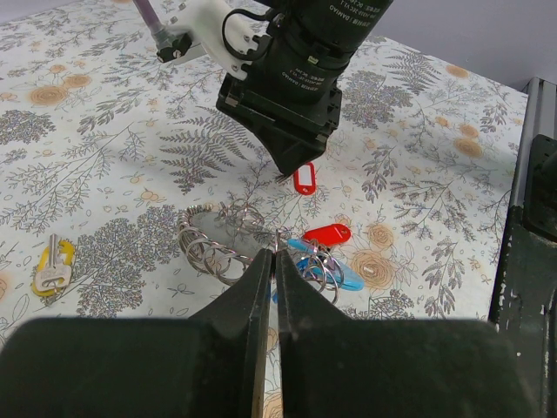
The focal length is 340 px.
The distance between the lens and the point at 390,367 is 31 millimeters.
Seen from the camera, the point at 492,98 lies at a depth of 544 millimeters.
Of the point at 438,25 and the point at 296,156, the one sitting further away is the point at 438,25.
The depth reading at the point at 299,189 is 356 millimeters.
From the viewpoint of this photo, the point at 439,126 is 471 millimeters away.
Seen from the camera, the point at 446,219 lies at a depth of 363 millimeters.
